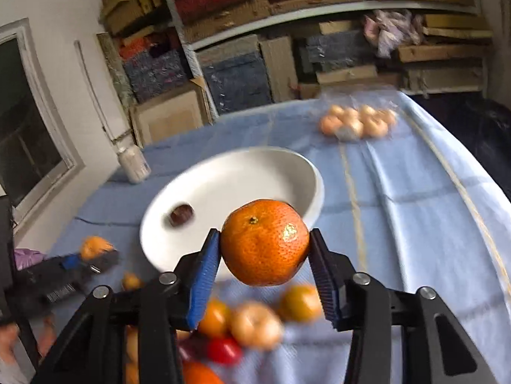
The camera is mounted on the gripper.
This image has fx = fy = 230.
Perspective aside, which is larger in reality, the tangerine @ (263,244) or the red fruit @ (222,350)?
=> tangerine
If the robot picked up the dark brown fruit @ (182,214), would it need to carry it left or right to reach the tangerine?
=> right
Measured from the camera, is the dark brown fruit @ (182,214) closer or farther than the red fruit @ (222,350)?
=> farther
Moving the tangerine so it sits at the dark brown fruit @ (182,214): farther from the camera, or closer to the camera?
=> farther
